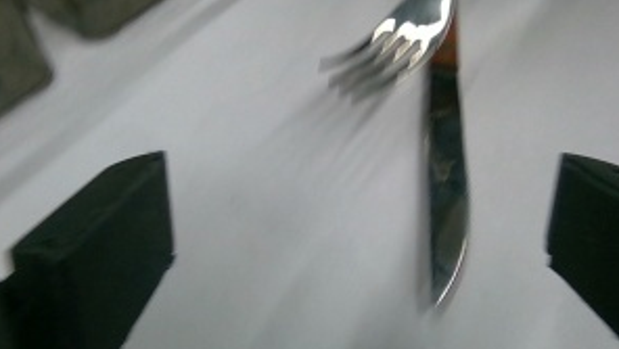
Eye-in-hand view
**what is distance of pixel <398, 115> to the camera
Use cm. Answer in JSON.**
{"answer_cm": 18.6}

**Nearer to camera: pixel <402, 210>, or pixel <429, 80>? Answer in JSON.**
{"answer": "pixel <402, 210>"}

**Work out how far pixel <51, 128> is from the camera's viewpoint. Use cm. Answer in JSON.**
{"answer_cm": 17.3}

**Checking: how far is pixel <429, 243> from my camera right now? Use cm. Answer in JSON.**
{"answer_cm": 14.9}

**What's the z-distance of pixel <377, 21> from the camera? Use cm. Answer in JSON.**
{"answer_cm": 22.4}

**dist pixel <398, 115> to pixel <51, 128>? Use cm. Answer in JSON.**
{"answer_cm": 13.6}

